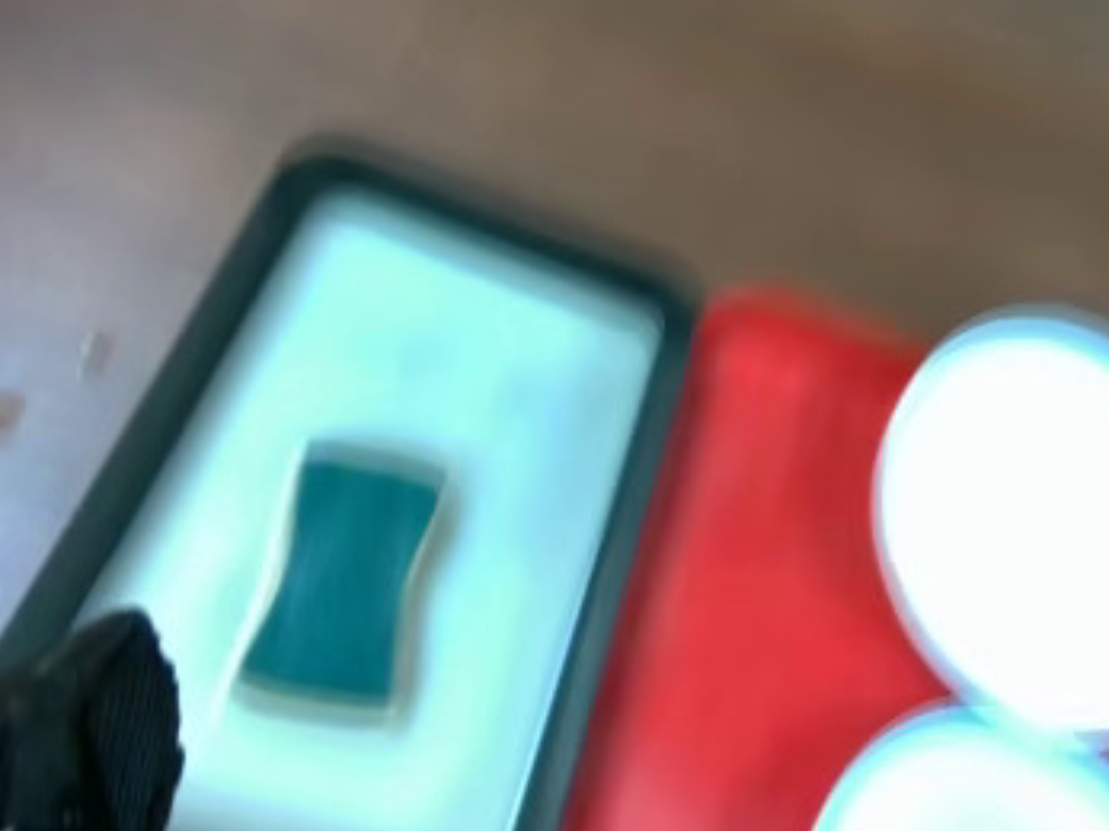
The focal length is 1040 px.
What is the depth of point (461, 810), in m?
0.369
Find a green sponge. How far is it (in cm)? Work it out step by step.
Location: (324, 647)
Edge pixels: (285, 560), (406, 590)
Size in the image = sqrt((406 - 285)^2 + (590 - 560)^2) = 125 px
Actual size: about 4.4 cm
Depth = focal length * actual size / size in the image = 1040 * 4.4 / 125 = 36.6 cm
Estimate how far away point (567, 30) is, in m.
0.564
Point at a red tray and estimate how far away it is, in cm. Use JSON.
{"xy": [765, 672], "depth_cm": 42.6}
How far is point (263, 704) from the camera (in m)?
0.366
